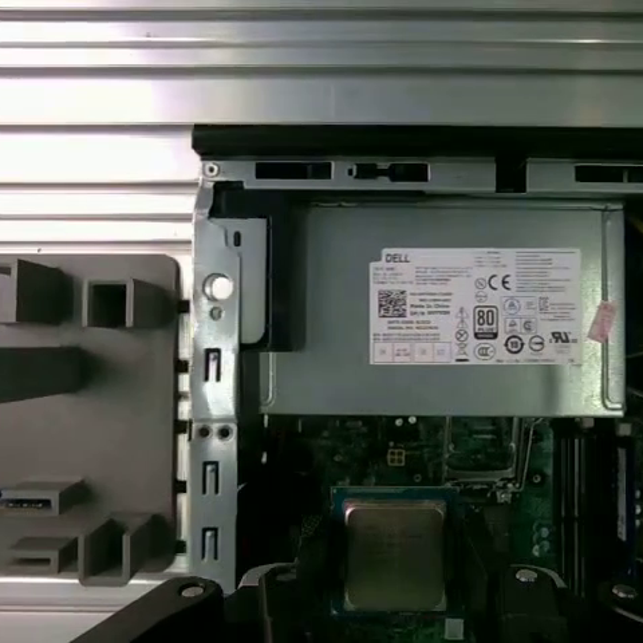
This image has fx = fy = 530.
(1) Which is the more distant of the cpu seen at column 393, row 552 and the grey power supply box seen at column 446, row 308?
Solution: grey power supply box
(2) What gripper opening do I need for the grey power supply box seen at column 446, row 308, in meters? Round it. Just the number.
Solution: 0.08
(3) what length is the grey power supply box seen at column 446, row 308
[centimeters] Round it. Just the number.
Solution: 12
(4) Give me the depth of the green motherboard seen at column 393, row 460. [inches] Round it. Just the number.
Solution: 13
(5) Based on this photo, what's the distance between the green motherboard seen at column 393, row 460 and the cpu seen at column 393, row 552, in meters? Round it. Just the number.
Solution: 0.18
